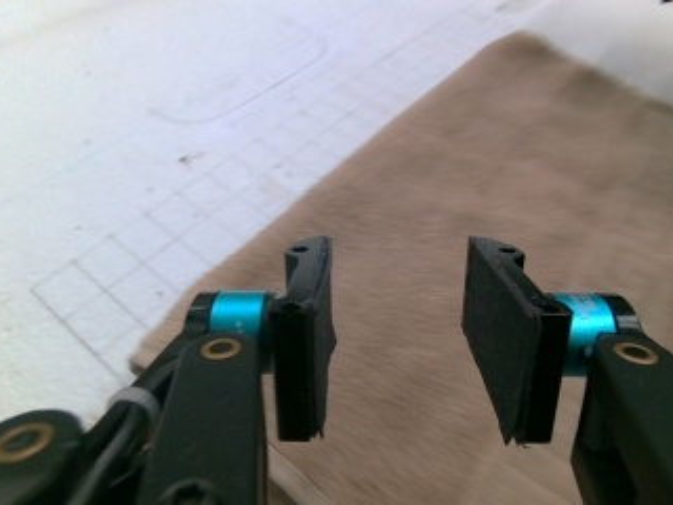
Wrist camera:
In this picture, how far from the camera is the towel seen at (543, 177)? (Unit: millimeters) 262
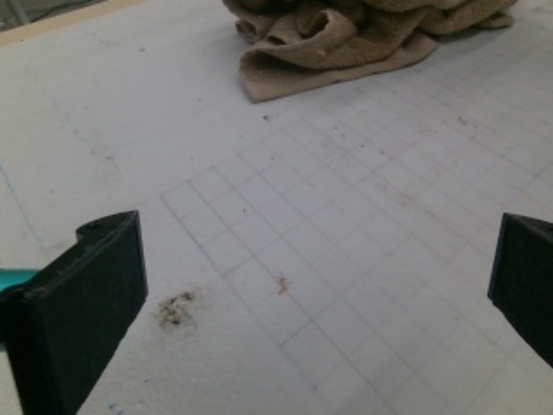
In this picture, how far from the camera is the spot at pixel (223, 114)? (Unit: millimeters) 284
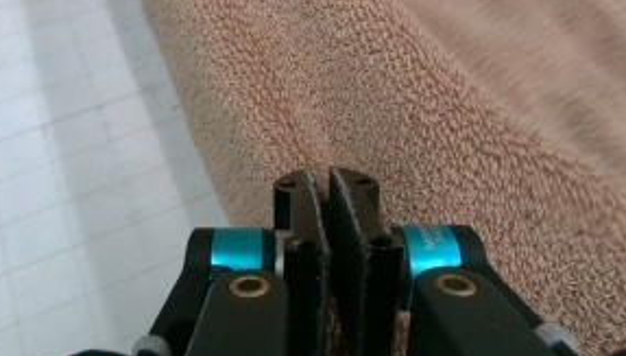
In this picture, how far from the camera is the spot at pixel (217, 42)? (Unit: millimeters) 169
